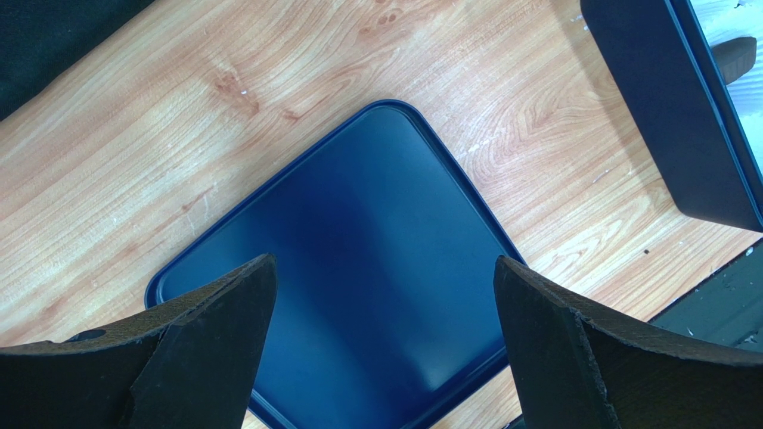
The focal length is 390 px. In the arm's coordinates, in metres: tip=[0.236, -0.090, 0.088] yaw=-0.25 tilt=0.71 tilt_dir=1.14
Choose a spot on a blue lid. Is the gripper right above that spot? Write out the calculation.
Blue lid: at (374, 224)
Going straight down, the gripper lands at: (365, 225)
Error right in the picture ≈ 0.005 m
Error up in the picture ≈ 0.000 m
Picture right, in the arm's axes = (cos(yaw), sin(yaw)) = (cos(-0.25), sin(-0.25)) = (0.969, -0.247)
Picture up, in the arm's axes = (-sin(yaw), cos(yaw)) = (0.247, 0.969)
Move = error right · picture right + error up · picture up = 0.005 · (0.969, -0.247) + 0.000 · (0.247, 0.969) = (0.005, -0.001) m
Goal = tip + move = (0.236, -0.090) + (0.005, -0.001) = (0.241, -0.091) m
Length of the move = √(0.005² + (-0.001)²) = 0.005 m
Lined up (within 0.02 m)? 0.005 < 0.02, so yes
